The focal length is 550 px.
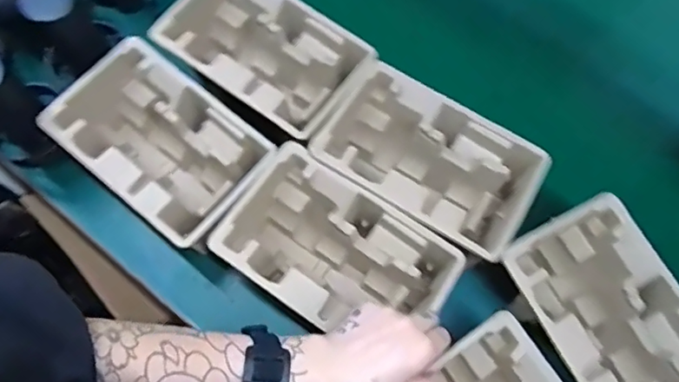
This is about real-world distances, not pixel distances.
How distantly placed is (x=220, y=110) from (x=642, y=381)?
1.742ft

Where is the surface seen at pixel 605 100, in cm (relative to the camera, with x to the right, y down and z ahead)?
(45.2, -15.4, 92.6)

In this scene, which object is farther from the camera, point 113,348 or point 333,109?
point 333,109

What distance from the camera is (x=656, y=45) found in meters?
0.883

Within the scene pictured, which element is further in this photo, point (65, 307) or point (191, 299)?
point (191, 299)

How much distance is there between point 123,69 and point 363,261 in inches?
14.05

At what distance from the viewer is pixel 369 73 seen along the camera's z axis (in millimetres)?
611

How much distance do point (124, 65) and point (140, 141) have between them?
133 millimetres

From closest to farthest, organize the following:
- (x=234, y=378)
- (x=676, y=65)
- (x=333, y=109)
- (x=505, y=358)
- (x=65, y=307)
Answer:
(x=65, y=307), (x=234, y=378), (x=505, y=358), (x=333, y=109), (x=676, y=65)

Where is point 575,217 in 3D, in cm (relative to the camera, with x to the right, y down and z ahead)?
(24.7, 2.8, 57.2)

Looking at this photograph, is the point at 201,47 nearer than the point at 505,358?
No

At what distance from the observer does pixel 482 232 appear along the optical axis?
2.108ft

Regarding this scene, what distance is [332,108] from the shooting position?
0.596 metres

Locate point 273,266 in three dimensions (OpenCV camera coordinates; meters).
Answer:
(-0.077, 0.089, 0.636)

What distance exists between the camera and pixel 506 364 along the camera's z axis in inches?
21.03

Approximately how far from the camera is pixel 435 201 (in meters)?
0.555

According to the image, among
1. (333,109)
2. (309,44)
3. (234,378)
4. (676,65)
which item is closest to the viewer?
(234,378)

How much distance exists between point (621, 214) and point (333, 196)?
0.988ft

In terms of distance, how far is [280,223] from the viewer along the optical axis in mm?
647

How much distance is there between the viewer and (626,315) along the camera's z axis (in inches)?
22.62

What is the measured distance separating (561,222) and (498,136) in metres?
0.114

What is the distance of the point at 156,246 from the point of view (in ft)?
2.163
